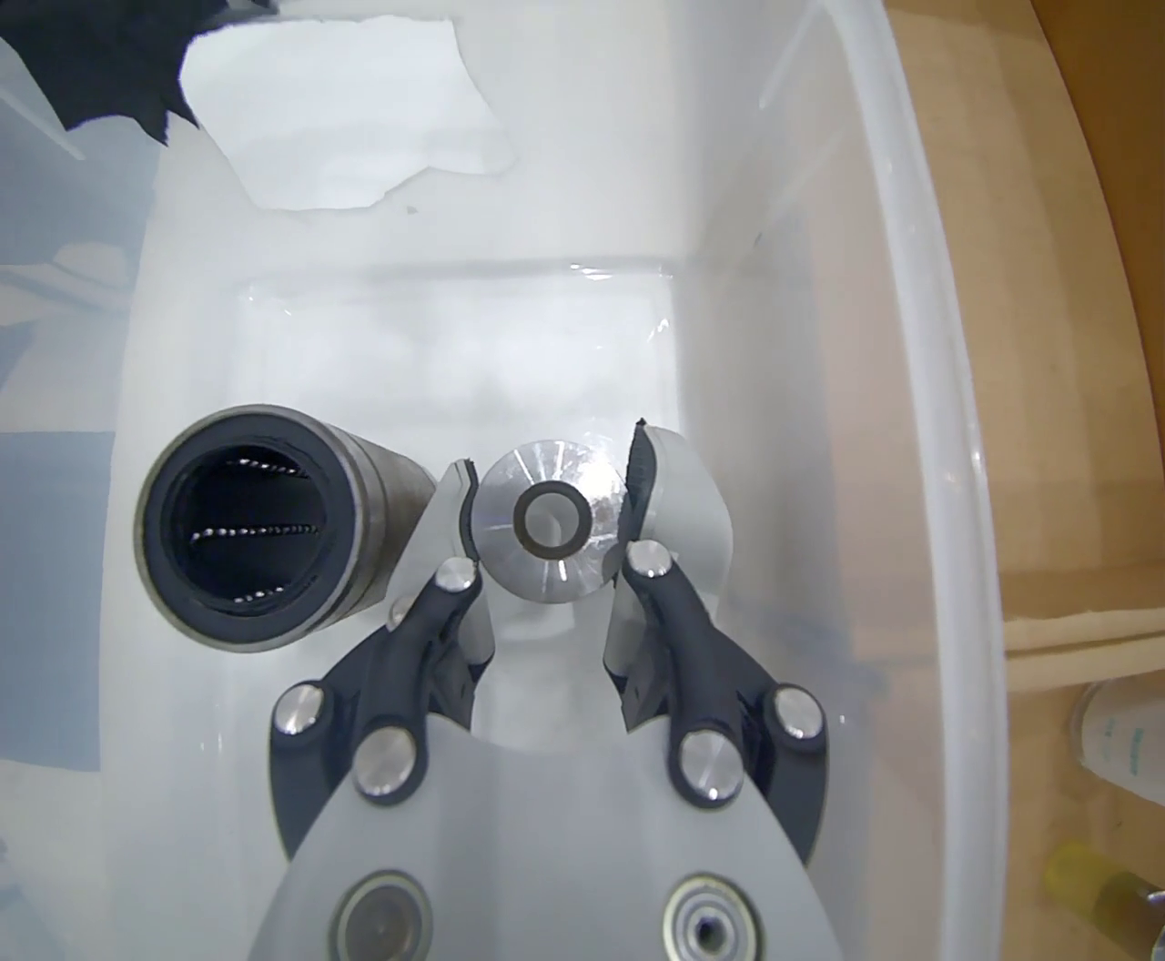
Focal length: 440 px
width across the small silver sleeve = 36 mm
depth of the larger linear bearing = 87 mm
depth at the small silver sleeve = 108 mm
